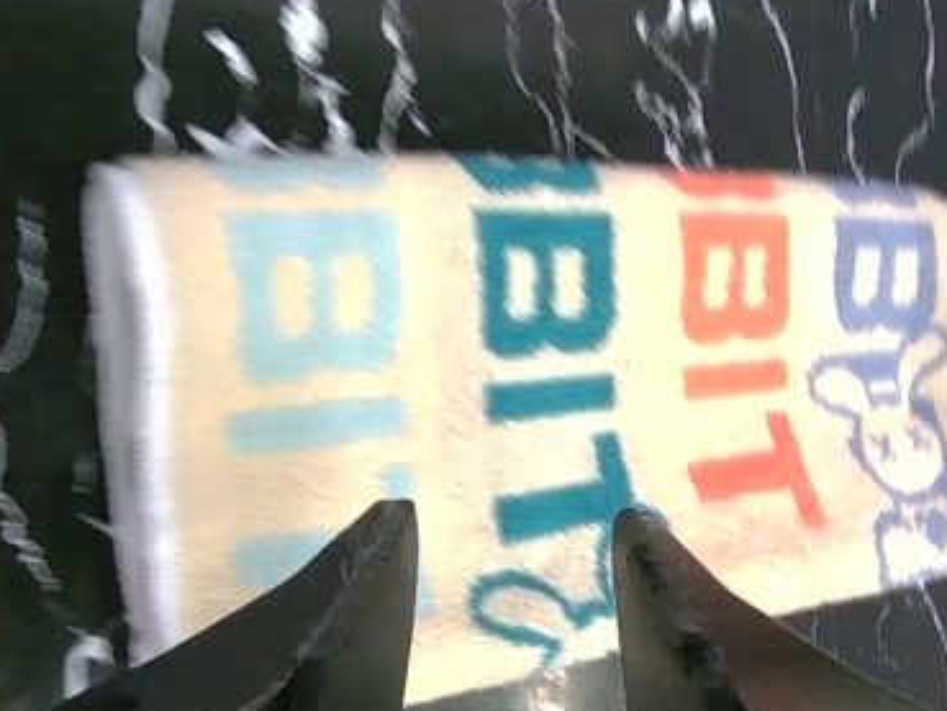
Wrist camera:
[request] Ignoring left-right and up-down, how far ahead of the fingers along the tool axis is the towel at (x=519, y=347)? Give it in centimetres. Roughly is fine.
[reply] 9 cm
